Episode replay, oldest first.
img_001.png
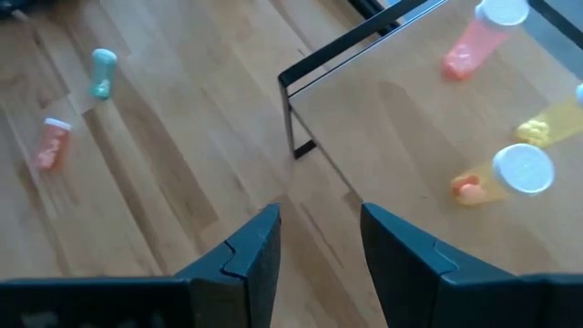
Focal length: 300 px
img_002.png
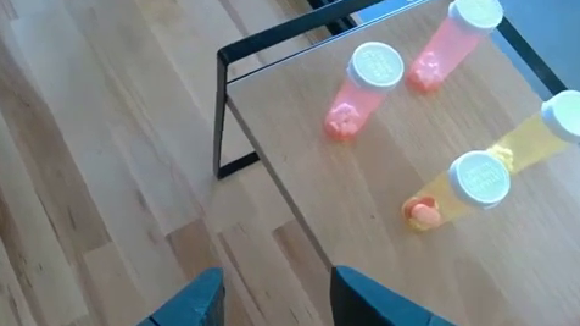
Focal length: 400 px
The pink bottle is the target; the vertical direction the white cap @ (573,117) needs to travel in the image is up.
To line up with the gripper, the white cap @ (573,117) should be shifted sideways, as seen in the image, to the left.
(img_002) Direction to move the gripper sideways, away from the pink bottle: left.
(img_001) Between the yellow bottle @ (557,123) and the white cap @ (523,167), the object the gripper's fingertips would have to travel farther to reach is the yellow bottle.
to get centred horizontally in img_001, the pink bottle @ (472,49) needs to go left.
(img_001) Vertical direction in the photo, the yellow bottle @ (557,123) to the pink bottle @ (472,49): up.
